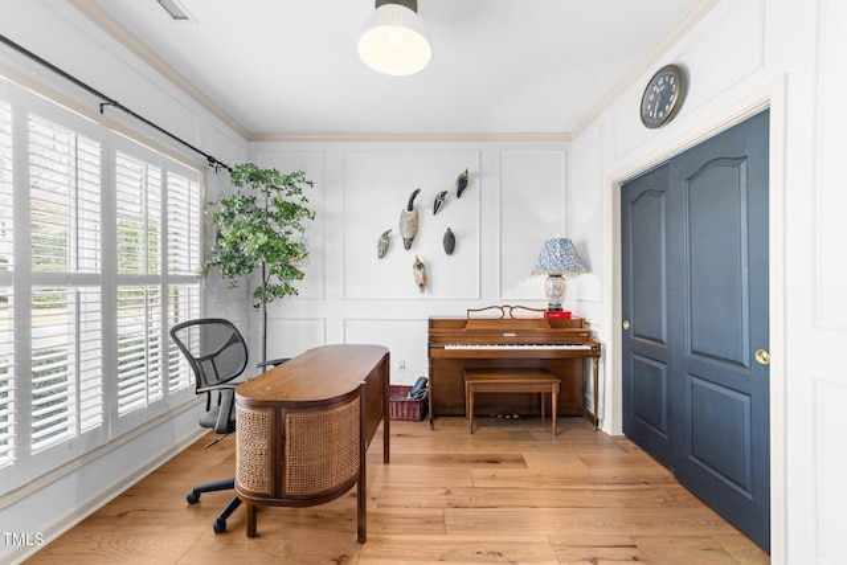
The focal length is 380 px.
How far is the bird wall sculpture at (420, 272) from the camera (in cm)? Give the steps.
Endpoints: (417, 256), (422, 293)
True size: about 36.2 cm
Size in pixels = sqrt((422 - 417)^2 + (293 - 256)^2) = 37 px
Depth = focal length * true size / size in pixels = 380 * 36.2 / 37 = 371.8 cm
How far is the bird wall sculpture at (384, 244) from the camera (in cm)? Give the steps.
Endpoints: (385, 230), (382, 259)
True size: about 28.8 cm
Size in pixels = sqrt((385 - 382)^2 + (259 - 230)^2) = 29 px
Depth = focal length * true size / size in pixels = 380 * 28.8 / 29 = 377.4 cm
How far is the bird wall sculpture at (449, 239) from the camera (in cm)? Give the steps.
Endpoints: (449, 227), (449, 255)
True size: about 26.9 cm
Size in pixels = 255 - 227 = 28 px
Depth = focal length * true size / size in pixels = 380 * 26.9 / 28 = 365.1 cm
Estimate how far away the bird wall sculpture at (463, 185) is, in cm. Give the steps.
Endpoints: (464, 170), (460, 197)
True size: about 26.8 cm
Size in pixels = sqrt((464 - 460)^2 + (197 - 170)^2) = 27 px
Depth = focal length * true size / size in pixels = 380 * 26.8 / 27 = 377.2 cm
